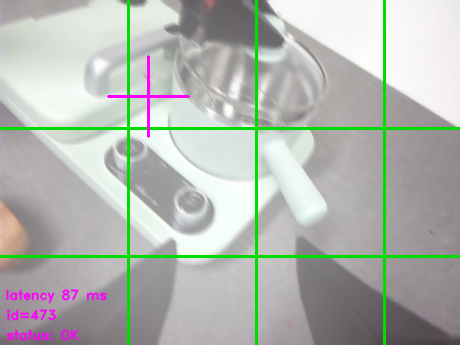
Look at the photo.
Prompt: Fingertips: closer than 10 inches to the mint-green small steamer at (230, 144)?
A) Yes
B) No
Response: A) Yes

